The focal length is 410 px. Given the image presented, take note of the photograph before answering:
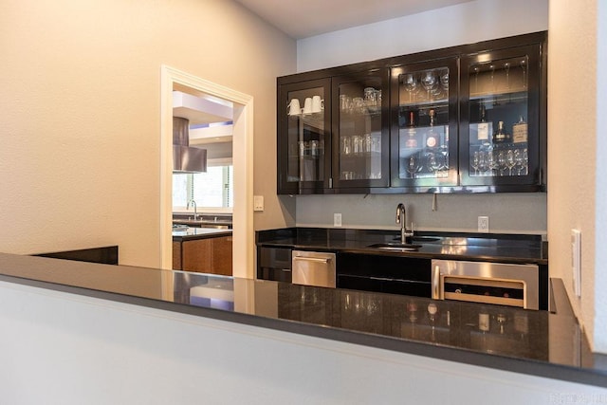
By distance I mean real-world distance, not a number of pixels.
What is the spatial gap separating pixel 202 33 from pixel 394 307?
2397 mm

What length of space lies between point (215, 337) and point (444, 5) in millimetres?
3033

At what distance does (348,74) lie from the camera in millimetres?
3189

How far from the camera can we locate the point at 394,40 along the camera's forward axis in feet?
10.9

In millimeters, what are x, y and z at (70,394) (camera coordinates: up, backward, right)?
(-621, -1318, -755)

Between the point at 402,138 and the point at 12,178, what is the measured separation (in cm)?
237

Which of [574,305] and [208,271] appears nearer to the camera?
[574,305]

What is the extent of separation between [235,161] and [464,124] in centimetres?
167

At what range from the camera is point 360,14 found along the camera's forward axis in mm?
3223

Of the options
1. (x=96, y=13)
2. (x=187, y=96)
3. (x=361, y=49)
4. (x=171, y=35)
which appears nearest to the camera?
(x=96, y=13)

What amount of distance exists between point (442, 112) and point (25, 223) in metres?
2.58

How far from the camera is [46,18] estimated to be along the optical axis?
183 centimetres

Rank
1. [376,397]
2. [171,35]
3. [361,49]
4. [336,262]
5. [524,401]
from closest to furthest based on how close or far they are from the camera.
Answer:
[524,401] < [376,397] < [171,35] < [336,262] < [361,49]

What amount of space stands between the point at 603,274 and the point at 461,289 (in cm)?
203

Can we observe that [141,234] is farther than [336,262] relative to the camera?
No

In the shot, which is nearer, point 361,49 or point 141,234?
point 141,234

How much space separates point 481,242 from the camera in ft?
9.74

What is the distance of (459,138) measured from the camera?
9.09ft

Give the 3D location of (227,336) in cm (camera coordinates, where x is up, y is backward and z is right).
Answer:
(-32, -99, -19)

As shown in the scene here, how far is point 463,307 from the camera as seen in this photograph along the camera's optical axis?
2.86ft

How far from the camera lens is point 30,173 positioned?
1.77m

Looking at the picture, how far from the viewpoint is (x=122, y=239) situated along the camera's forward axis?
2.16m

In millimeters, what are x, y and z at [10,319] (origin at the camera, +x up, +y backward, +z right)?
(-422, -1471, -1058)
